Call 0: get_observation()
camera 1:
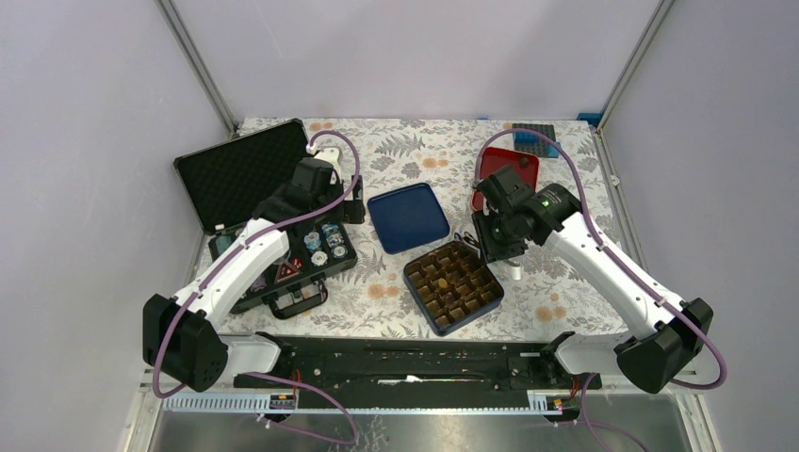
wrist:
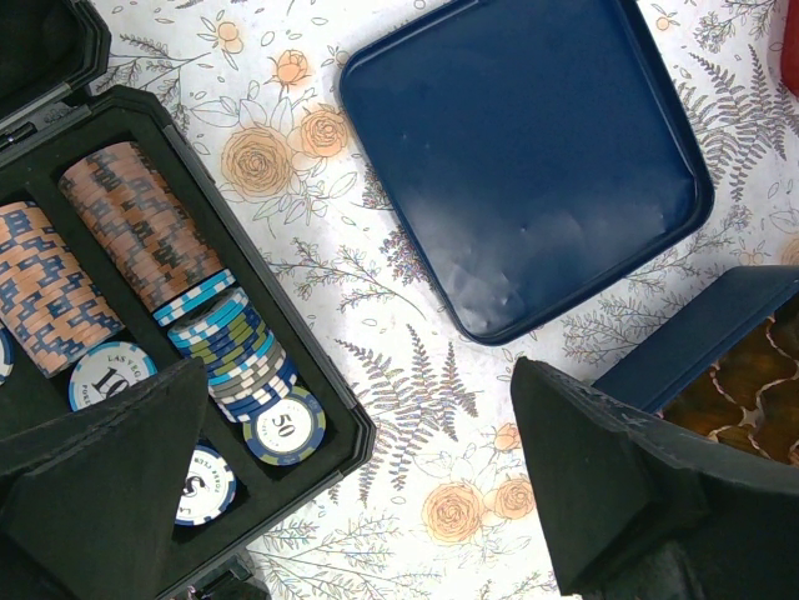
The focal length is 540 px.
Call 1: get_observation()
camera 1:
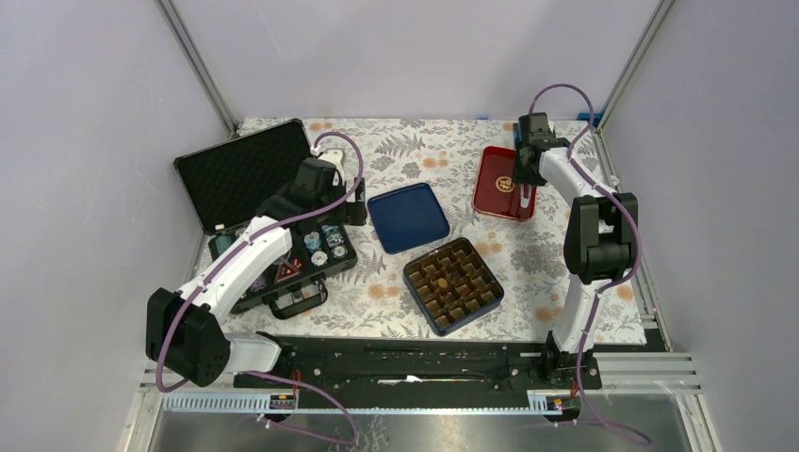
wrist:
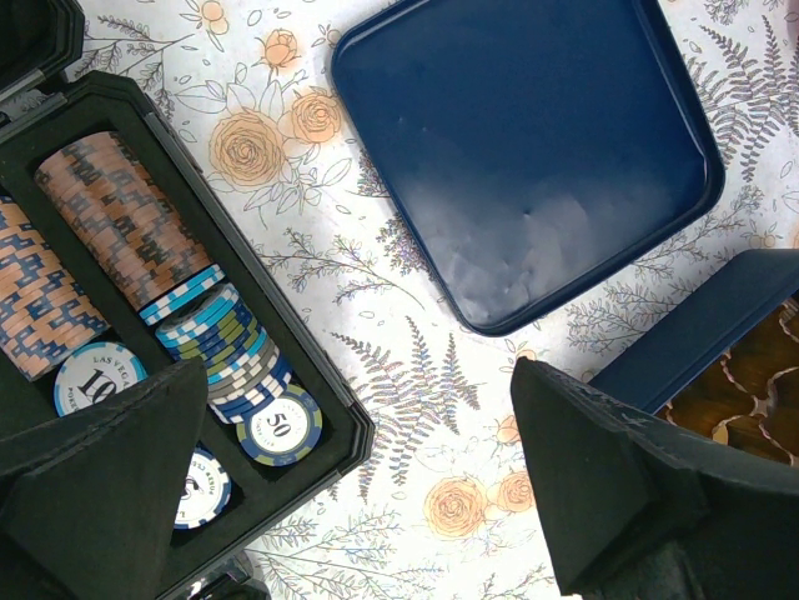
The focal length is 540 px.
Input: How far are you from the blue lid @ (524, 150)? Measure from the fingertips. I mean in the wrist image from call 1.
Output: 8.4 inches
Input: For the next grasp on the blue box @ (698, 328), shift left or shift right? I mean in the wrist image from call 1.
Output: right
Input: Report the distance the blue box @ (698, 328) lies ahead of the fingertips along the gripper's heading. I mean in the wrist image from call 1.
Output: 4.0 inches
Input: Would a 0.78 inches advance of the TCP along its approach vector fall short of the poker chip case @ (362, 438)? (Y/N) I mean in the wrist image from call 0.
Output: Y
